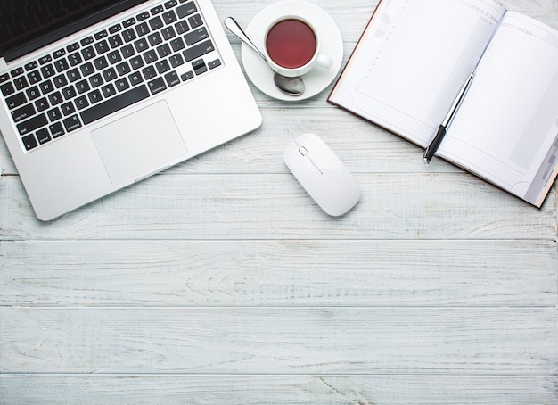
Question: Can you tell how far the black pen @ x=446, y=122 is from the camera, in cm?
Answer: 101.1 cm

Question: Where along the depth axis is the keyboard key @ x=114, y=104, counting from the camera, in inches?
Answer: 39.9 in

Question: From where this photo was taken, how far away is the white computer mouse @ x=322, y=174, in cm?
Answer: 99.1 cm

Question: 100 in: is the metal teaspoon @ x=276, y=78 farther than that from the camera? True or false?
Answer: false

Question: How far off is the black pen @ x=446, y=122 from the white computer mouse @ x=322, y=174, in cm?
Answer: 17.0 cm

